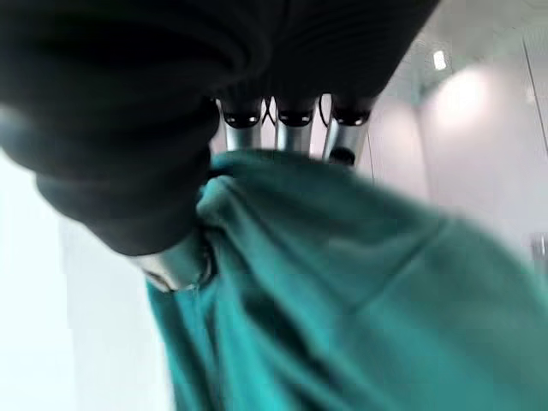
From the spot at pixel (491, 366), how far is the spot at pixel (105, 201), in inches? No need to be exact.

5

